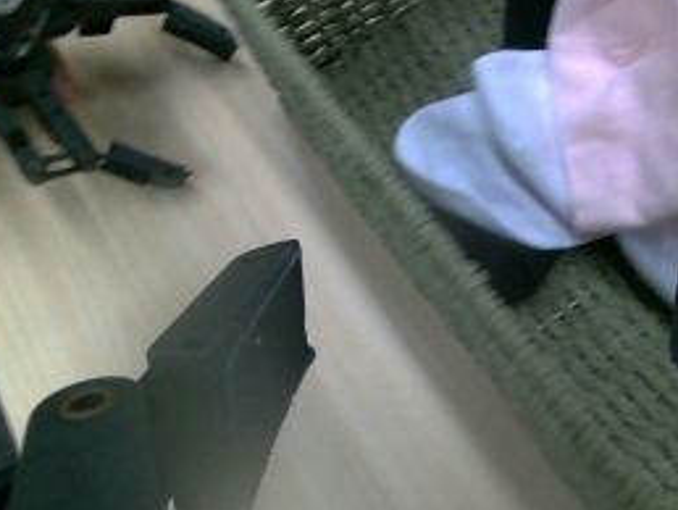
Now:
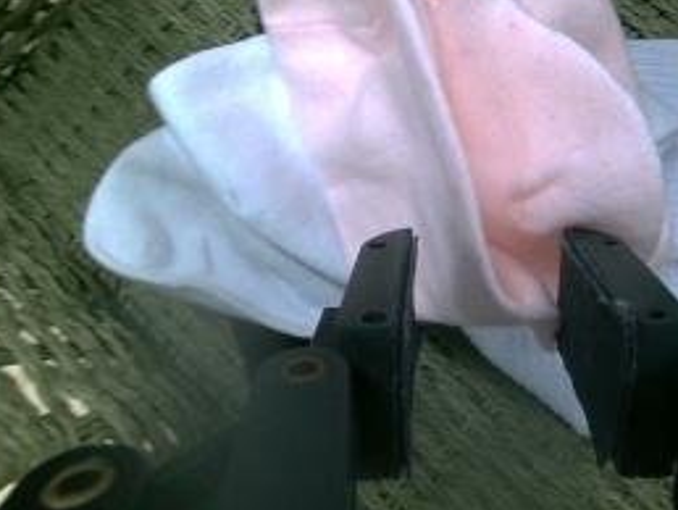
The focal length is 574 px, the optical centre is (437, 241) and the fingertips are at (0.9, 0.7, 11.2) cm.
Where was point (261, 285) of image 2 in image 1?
[495, 208]
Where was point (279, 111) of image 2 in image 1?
[542, 96]
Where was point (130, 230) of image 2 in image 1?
[418, 155]
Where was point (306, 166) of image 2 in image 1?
[553, 131]
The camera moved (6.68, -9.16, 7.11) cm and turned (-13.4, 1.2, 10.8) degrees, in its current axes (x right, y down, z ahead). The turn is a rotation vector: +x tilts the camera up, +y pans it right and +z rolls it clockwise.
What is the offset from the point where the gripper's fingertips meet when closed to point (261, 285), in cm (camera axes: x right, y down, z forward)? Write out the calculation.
In image 1: (495, 208)
Lens distortion: small
Without the rotation = (495, 208) rotated by (13.4, -1.2, -10.8) degrees = (465, 60)
Shift in y = 60 - 285 = -225 px
Pixels from centre = 60 - 241 = -181 px
Depth = (focal length * move down - pixels from centre * move ahead) / shift = (574 * (-9.16) - (-181) * 7.11) / (-225) = (-5257.84 - (-1286.91)) / (-225) = -3970.93 / (-225) = 17.6 cm
Right of the camera = (x - centre x) * depth / focal length = (261 - 437) * 17.6 / 574 = -5.4 cm
Down from the camera = (y - centre y) * depth / focal length = (285 - 241) * 17.6 / 574 = 1.3 cm
From the fingertips = (right, down, depth) - fingertips = (-5.4, 1.3, 17.6) - (0.9, 0.7, 11.2) = (-6.3, 0.6, 6.4) cm
Between the fingers? no
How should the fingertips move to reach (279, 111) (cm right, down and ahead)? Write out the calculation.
In image 1: (542, 96)
Lens distortion: small
Without the rotation = (542, 96) rotated by (13.4, -1.2, -10.8) degrees = (494, -76)
Shift in x = 494 - 279 = 215 px
Pixels from centre = 494 - 437 = 57 px
Depth = (focal length * move right - pixels from centre * move ahead) / shift = (574 * 6.68 - 57 * 7.11) / 215 = (3834.32 - 405.27) / 215 = 3429.05 / 215 = 15.9 cm
Right of the camera = (x - centre x) * depth / focal length = (279 - 437) * 15.9 / 574 = -4.4 cm
Down from the camera = (y - centre y) * depth / focal length = (111 - 241) * 15.9 / 574 = -3.6 cm
From the fingertips = (right, down, depth) - fingertips = (-4.4, -3.6, 15.9) - (0.9, 0.7, 11.2) = (-5.3, -4.3, 4.7) cm
Between the fingers? no
